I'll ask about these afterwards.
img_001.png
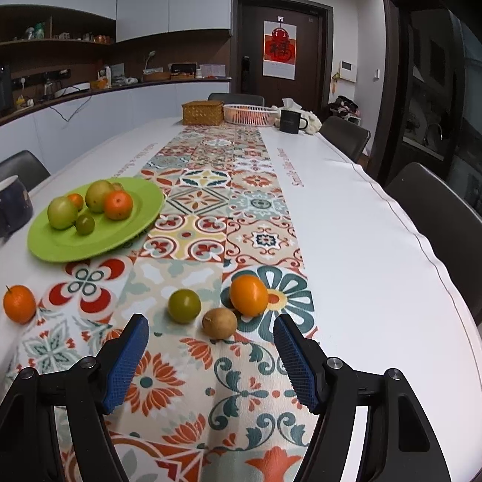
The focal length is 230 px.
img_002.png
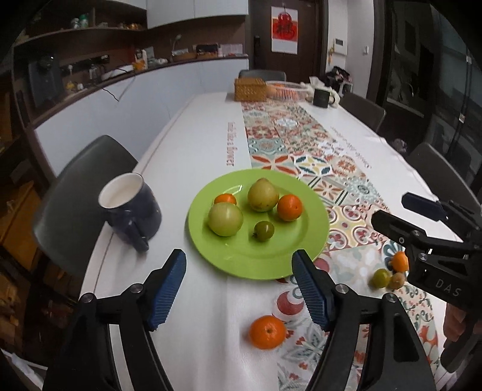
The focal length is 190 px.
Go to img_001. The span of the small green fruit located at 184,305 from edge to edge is 2.9 cm.
